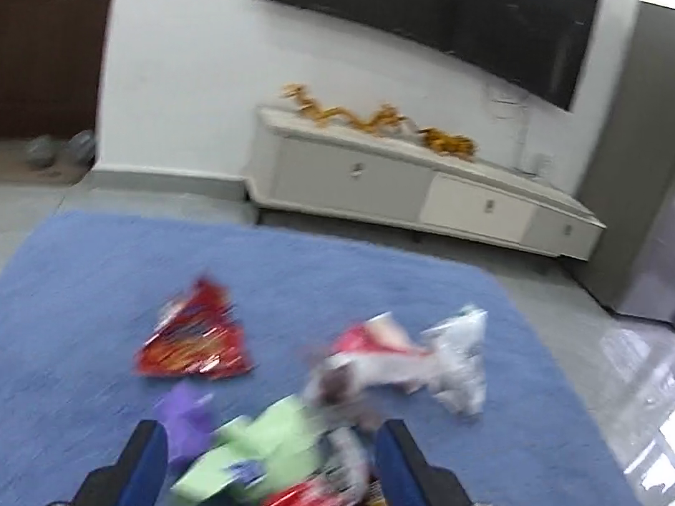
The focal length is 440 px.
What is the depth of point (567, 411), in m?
0.362
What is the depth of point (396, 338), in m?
0.347
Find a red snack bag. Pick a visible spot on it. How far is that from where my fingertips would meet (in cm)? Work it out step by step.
Where the fingertips would meet: at (272, 426), depth ≈ 13.1 cm
Red snack bag: at (197, 338), depth ≈ 31.3 cm
Forward = object depth − fingertip depth = 31.3 − 13.1 = 18.2 cm
Right of the fingertips ≈ -5.5 cm
Down from the fingertips ≈ -1.6 cm
Distance = √(forward² + right² + down²) = √(18.2² + (-5.5)² + (-1.6)²) = 19.1 cm
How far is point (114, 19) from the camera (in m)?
1.237
